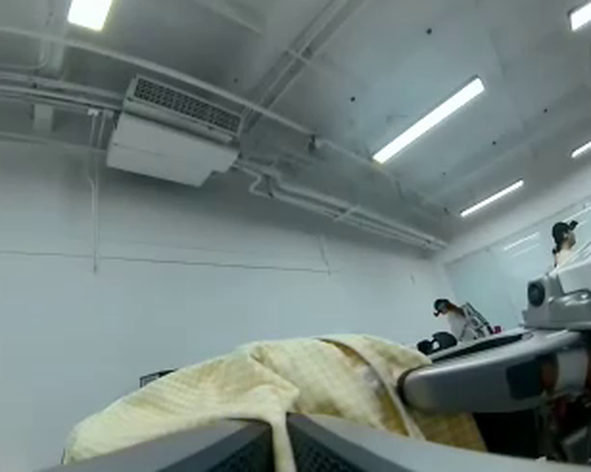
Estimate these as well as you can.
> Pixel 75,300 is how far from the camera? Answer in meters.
1.663 m
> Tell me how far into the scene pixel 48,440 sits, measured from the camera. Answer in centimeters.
113.2 cm
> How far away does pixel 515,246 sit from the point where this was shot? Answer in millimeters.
5094 mm
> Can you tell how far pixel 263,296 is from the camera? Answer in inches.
110.5 in
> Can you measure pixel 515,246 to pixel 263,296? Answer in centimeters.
525.7 cm
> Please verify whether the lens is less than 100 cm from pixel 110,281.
no
